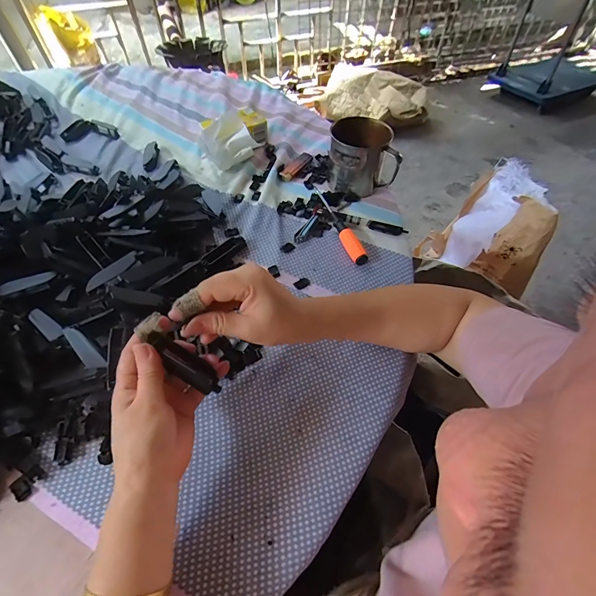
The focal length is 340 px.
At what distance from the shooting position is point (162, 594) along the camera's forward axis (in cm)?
23.2

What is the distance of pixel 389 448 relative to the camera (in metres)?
0.528

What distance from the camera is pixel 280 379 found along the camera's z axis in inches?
14.47

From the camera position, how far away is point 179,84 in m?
0.780

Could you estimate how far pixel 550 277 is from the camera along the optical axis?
1.542 m

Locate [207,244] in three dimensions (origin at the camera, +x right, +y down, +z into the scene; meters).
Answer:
(-0.129, -0.077, 0.479)

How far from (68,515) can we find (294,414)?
0.215 metres

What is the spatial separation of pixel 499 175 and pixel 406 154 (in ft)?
3.735

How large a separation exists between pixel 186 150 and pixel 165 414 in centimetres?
53.1

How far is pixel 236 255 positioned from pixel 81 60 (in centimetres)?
226.8

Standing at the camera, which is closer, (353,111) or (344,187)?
(344,187)

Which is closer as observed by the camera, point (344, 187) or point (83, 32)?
point (344, 187)

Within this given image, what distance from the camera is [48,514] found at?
293 millimetres

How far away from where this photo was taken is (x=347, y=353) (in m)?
0.389

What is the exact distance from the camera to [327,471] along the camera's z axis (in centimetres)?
32.0

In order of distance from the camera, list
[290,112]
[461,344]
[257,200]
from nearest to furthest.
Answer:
[461,344] → [257,200] → [290,112]

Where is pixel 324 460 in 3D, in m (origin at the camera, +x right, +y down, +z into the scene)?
(0.026, 0.157, 0.325)

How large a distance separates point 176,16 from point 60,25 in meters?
0.694

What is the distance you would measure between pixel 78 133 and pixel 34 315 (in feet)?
1.484

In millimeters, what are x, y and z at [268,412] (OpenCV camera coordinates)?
(-31, 119, 349)

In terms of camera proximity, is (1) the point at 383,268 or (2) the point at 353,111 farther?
(2) the point at 353,111

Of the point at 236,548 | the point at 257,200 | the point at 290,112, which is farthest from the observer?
the point at 290,112

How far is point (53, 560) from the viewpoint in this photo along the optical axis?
0.274m
